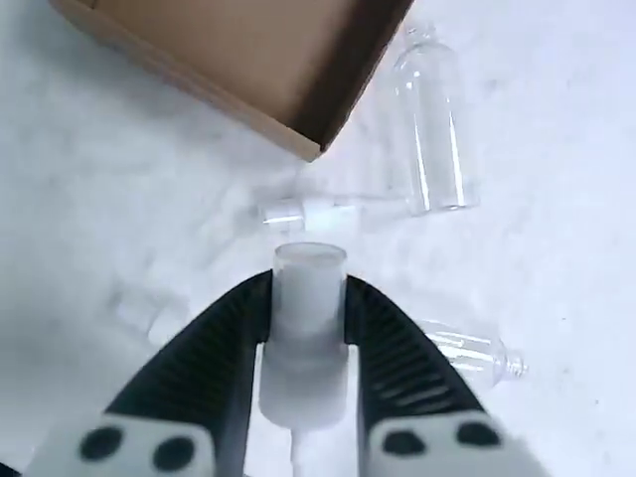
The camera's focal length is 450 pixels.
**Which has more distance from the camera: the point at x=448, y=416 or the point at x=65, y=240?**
point at x=65, y=240

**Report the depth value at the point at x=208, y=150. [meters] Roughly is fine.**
0.27

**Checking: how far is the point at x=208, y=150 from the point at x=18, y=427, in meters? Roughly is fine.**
0.20

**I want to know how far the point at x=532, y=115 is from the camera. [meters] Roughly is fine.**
0.29

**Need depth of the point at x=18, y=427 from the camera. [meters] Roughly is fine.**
0.27

